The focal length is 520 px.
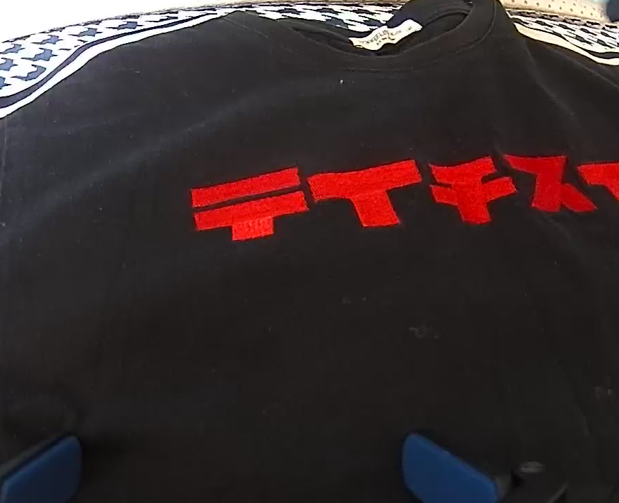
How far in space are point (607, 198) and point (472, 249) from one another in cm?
8.7

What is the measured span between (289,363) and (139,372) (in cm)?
4.5

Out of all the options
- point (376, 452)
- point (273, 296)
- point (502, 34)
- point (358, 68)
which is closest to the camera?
point (376, 452)

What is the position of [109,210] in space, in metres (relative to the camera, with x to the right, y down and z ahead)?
(-0.071, -0.016, 0.177)

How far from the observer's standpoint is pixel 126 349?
0.484 ft

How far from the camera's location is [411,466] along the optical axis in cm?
12.8

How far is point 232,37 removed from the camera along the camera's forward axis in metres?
0.238

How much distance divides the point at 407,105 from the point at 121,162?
0.126 meters

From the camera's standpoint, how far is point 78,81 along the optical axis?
0.716ft

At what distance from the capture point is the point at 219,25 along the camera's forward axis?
24.4cm

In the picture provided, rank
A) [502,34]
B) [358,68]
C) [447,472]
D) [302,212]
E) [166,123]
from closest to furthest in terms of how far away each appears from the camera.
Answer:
[447,472] < [302,212] < [166,123] < [358,68] < [502,34]

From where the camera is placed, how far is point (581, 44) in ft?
1.068

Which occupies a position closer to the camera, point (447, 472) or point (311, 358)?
point (447, 472)

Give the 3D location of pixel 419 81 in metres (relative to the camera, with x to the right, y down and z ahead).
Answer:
(0.054, -0.083, 0.237)

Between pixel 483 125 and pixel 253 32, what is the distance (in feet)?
0.388

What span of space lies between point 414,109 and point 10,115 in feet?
0.610

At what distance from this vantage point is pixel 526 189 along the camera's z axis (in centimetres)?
20.6

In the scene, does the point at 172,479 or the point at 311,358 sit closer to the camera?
the point at 172,479

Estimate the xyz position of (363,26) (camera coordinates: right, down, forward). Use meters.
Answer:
(0.035, -0.137, 0.292)

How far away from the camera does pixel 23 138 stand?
0.647ft

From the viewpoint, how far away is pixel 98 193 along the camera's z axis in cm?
18.1

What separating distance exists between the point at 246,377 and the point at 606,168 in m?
0.197
